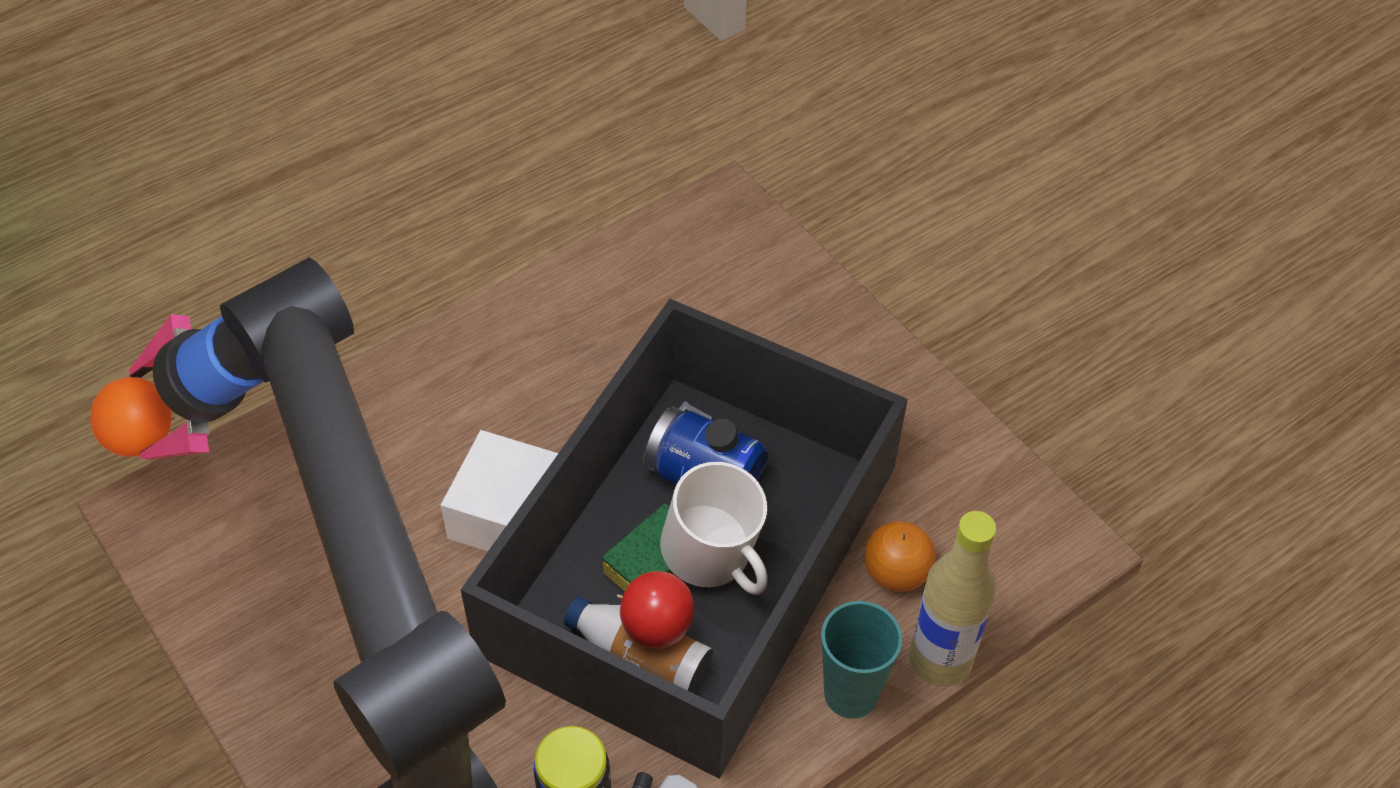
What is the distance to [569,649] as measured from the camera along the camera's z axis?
1.413 meters

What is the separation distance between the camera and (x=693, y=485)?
1.536 m

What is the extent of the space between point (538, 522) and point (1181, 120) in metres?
2.061

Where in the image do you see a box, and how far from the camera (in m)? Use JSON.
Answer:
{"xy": [491, 488], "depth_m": 1.567}

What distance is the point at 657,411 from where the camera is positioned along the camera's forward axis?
1.697 metres

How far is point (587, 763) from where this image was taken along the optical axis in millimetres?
1347

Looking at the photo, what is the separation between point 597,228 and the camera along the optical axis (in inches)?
116.76

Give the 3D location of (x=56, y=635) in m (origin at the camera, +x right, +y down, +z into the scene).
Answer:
(-0.967, 0.363, 2.460)

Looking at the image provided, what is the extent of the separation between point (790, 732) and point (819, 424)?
1.062 ft

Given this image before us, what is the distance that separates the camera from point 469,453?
5.221 feet

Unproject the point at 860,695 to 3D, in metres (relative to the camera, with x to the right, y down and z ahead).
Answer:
(0.142, 0.267, 1.447)

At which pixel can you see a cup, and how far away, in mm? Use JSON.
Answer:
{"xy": [858, 647], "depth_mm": 1491}

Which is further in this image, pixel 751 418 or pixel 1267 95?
pixel 1267 95

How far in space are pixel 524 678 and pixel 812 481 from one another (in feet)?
1.158

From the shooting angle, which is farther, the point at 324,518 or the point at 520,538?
the point at 520,538

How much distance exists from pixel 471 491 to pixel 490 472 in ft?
0.090

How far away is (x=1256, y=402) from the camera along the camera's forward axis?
2.750m

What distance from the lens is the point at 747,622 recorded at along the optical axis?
1551mm

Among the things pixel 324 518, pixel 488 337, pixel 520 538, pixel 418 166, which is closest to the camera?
pixel 324 518
